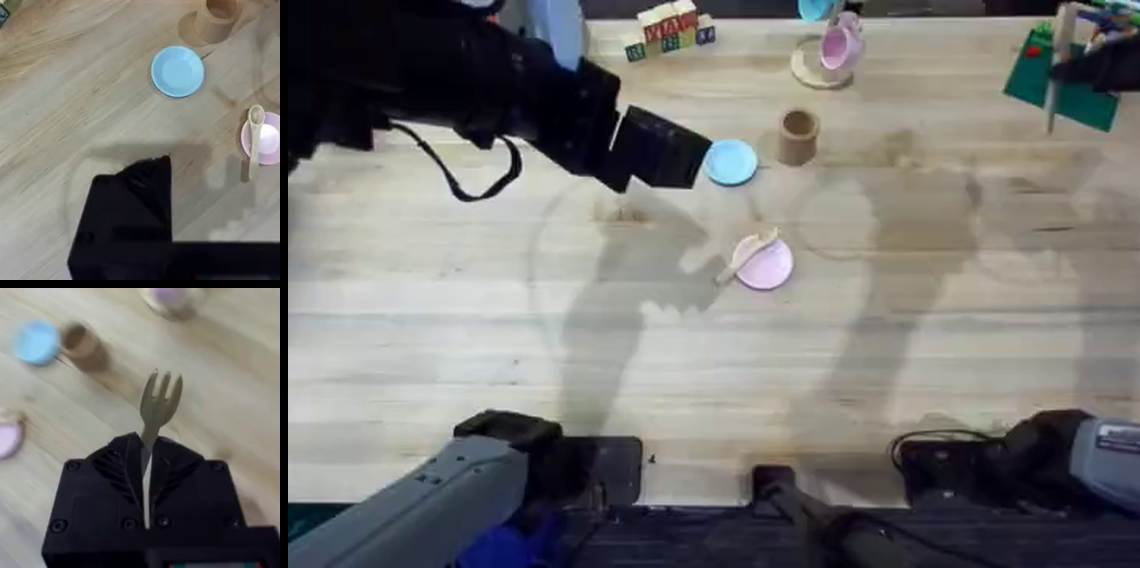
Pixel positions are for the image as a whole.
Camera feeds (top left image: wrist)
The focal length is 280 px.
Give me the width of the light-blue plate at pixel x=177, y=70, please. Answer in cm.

8.1cm.

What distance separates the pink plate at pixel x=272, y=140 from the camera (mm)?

428mm.

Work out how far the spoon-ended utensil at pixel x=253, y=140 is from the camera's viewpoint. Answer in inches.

16.6in.

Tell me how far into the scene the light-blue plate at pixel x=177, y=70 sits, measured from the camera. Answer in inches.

16.9in.

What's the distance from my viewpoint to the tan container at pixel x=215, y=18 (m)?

0.387m.

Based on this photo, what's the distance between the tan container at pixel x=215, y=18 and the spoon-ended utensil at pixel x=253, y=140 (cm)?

18.1cm.

